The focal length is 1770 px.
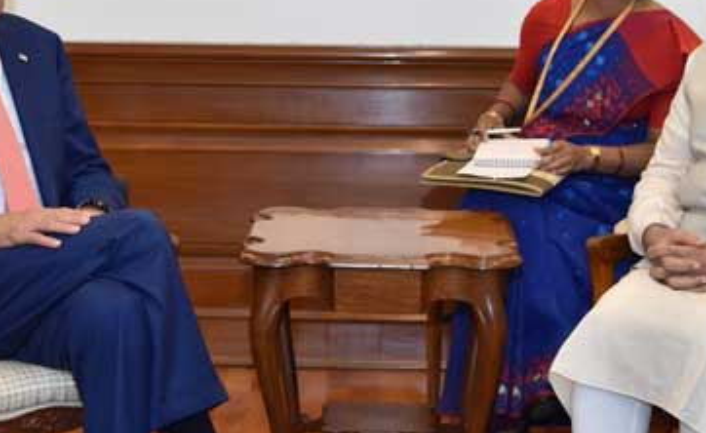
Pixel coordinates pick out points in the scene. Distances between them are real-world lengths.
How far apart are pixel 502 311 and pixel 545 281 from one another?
1.73ft

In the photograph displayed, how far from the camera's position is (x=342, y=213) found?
4068 millimetres

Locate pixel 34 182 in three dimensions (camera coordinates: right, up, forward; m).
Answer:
(-0.66, 0.07, 3.68)

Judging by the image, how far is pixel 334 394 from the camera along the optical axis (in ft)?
16.8

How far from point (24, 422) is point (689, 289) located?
133 cm

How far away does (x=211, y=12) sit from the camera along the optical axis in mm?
5224

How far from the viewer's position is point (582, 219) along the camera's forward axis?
423 cm

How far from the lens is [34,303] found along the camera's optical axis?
3.40 m

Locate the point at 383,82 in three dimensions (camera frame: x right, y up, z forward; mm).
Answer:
(90, 397, 5265)

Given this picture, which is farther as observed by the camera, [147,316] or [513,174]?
[513,174]

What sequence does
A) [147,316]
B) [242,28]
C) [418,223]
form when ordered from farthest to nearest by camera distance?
[242,28] → [418,223] → [147,316]

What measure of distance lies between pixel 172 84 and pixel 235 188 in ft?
1.19

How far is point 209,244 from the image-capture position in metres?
5.38

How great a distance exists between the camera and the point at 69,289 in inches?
133

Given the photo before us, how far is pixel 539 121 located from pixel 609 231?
335 millimetres

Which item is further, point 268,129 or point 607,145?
point 268,129

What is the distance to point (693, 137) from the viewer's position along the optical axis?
151 inches

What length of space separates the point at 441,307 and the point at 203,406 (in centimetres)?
128

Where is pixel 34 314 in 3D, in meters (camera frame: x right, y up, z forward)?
(-0.61, -0.19, 3.41)

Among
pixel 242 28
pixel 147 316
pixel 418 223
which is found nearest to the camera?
pixel 147 316

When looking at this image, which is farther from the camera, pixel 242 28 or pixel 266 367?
pixel 242 28

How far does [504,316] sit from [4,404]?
3.41 ft

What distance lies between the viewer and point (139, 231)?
3414 millimetres
